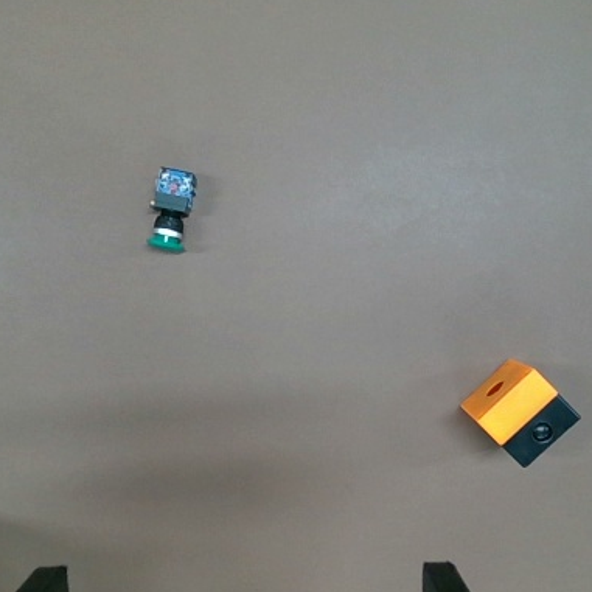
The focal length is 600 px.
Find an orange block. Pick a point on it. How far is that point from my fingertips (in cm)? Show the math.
Where the fingertips would meet: pixel (246, 574), depth ≈ 16.4 cm
Orange block: pixel (516, 392), depth ≈ 55.2 cm
Ahead = object depth - fingertip depth = 55.2 - 16.4 = 38.8 cm
Right of the fingertips ≈ 22.2 cm
Down from the fingertips ≈ -2.6 cm
Straight-line distance = sqrt(ahead^2 + right^2 + down^2) = sqrt(38.8^2 + 22.2^2 + (-2.6)^2) = 44.8 cm
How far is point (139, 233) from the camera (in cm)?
62.9
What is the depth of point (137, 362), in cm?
64.7
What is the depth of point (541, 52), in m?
0.581
